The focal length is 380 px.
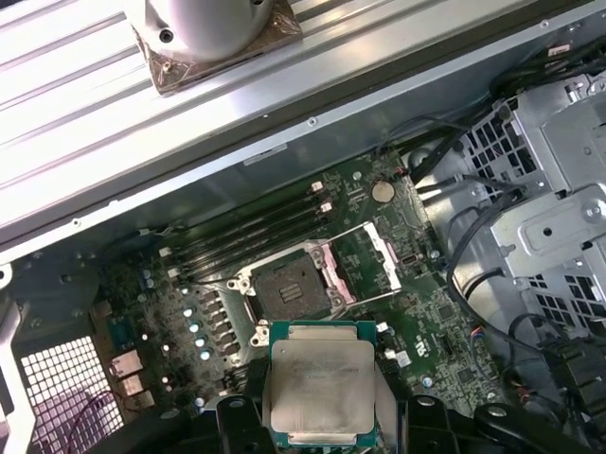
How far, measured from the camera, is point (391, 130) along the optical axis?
310 mm

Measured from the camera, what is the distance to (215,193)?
28.2cm

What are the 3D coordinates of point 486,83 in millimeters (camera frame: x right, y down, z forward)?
(145, -116, 292)

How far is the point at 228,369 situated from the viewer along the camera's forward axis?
33.6 cm

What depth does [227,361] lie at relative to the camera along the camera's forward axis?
339 mm

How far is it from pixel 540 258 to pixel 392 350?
135 mm

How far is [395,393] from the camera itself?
0.12 meters

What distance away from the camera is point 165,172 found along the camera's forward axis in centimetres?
20.0

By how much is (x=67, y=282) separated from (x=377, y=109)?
239 mm

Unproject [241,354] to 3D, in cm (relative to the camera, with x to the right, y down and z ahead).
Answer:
(-5.3, 11.1, 33.9)

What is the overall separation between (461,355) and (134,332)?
0.30 metres

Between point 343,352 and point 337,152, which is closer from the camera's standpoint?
point 343,352

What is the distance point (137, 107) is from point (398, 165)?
0.27m

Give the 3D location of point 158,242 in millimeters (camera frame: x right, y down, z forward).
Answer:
(-132, 11, 347)

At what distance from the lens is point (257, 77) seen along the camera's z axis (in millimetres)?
384

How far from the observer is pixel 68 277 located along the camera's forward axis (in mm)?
263

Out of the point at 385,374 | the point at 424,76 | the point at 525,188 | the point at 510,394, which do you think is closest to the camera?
the point at 385,374

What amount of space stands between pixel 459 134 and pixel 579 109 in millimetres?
97

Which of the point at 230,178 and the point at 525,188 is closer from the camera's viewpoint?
the point at 230,178

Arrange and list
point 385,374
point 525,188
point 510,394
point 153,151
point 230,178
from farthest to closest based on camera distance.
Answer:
point 153,151
point 510,394
point 525,188
point 230,178
point 385,374

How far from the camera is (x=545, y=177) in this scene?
10.49 inches

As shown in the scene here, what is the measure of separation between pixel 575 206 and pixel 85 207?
31.5 cm

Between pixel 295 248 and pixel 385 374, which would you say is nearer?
pixel 385 374
